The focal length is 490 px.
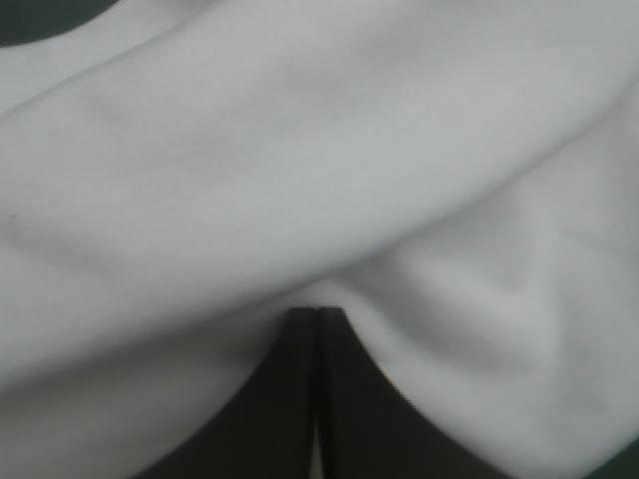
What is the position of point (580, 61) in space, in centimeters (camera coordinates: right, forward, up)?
(5.9, 11.1, 3.4)

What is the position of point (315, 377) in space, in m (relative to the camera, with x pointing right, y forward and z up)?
(0.000, 0.099, -0.032)

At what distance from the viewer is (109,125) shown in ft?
0.333

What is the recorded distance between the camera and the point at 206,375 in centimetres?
11.1

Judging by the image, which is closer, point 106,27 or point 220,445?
point 220,445

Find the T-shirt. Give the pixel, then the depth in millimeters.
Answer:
(301, 150), 102 millimeters

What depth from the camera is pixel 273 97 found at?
10.5cm

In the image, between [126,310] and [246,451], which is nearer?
[246,451]

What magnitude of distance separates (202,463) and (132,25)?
9.7 cm

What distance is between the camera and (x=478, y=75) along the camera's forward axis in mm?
108

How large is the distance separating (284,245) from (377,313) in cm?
3.4

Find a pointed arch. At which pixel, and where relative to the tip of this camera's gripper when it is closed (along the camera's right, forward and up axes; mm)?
(318, 317), offset (-1, -10, 8)

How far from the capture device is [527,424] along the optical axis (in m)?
0.117

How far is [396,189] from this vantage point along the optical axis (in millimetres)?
102

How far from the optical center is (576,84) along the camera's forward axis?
0.361 ft

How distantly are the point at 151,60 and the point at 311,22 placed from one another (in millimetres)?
35

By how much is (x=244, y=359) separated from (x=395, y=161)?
0.184 feet

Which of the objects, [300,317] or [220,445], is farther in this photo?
[300,317]

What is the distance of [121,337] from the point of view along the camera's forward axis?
0.098 meters
